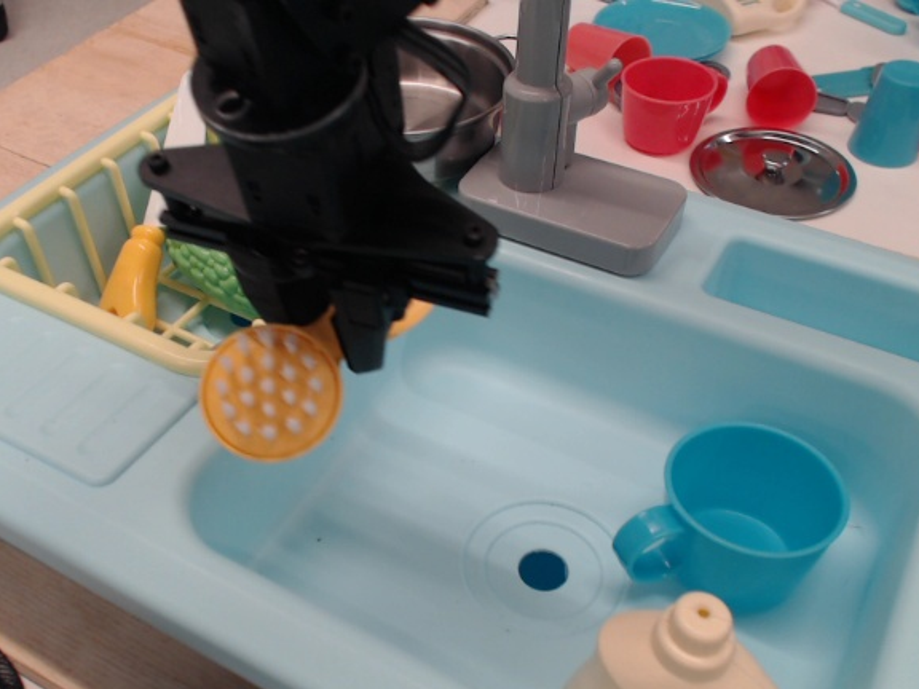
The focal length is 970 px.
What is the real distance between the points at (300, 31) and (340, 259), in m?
0.082
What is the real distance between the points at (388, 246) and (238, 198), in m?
0.045
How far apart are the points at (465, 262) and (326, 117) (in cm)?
5.5
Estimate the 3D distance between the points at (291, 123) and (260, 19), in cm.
2.7
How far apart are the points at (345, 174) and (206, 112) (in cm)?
3.8
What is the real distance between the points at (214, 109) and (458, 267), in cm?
8.1
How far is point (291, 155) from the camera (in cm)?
22.6
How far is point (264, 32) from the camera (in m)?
0.191
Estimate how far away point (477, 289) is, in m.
0.262
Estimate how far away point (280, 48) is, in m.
0.196
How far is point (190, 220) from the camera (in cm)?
28.2
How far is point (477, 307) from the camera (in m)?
0.266
